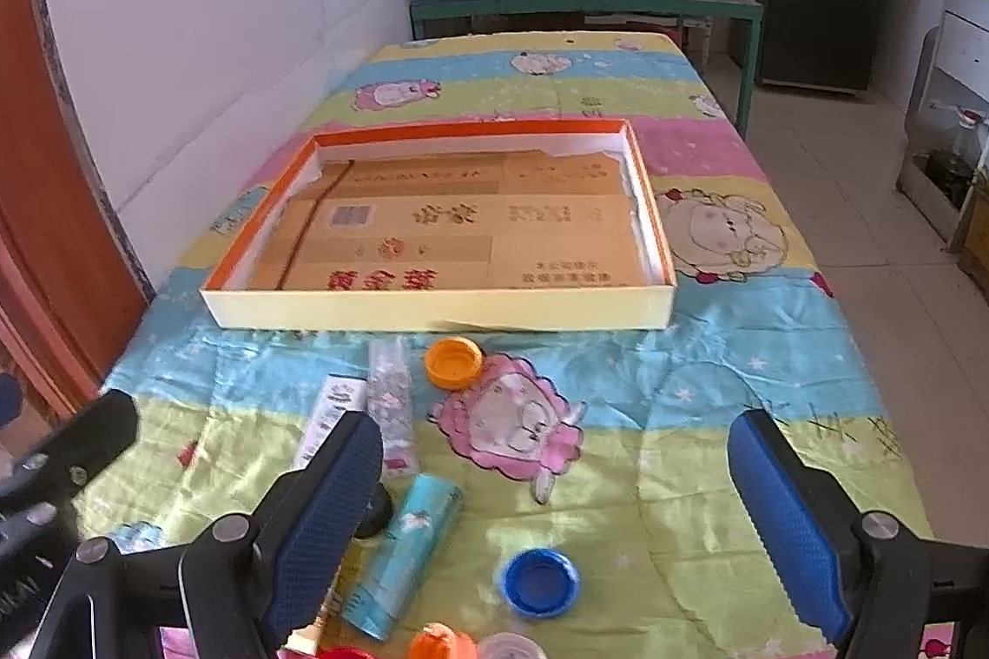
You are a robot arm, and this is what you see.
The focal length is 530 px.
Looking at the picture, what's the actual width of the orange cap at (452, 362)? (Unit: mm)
34 mm
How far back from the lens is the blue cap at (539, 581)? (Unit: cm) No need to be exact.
20 cm
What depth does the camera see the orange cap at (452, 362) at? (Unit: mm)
288 mm
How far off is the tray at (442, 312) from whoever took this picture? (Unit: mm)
302 mm
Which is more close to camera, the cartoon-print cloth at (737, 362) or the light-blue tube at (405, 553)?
the light-blue tube
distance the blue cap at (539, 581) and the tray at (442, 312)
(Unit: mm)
160 mm
